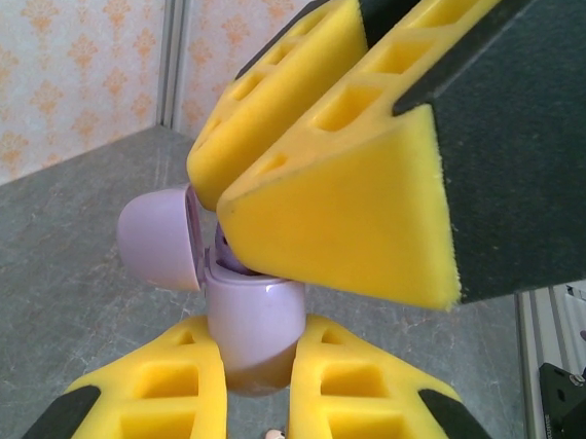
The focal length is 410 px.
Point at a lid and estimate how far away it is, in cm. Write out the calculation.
Position in the image: (156, 236)
Endpoints: (153, 192), (166, 288)
Apparent size = sqrt((166 - 153)^2 + (288 - 192)^2) = 97 px
Physical size ≈ 1.9 cm
Distance from the camera = focal length * physical size / apparent size = 410 * 1.9 / 97 = 8.0 cm
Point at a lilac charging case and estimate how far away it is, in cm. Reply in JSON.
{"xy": [255, 300], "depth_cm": 7.3}
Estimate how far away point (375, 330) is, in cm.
48.4
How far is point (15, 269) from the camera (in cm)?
45.4
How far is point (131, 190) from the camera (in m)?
0.631
